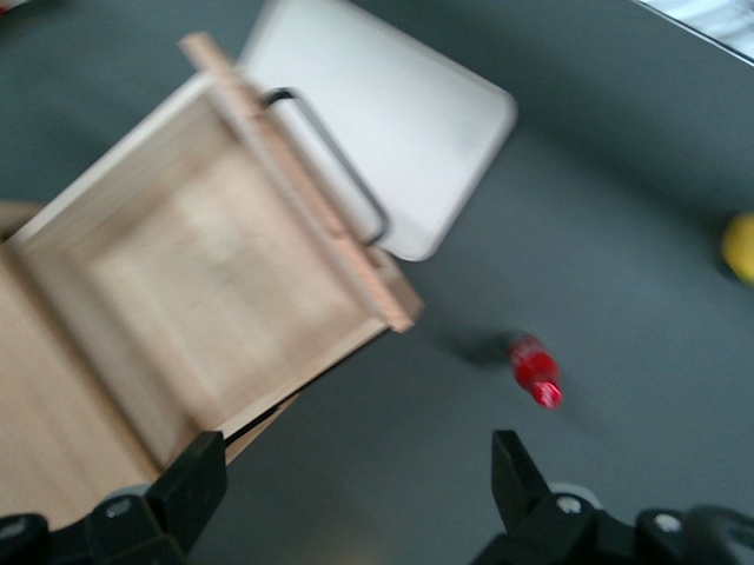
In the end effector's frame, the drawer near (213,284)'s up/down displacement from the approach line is 1.7 cm up.
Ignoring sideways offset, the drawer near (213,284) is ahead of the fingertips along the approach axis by 27.6 cm.
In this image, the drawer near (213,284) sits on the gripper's left.
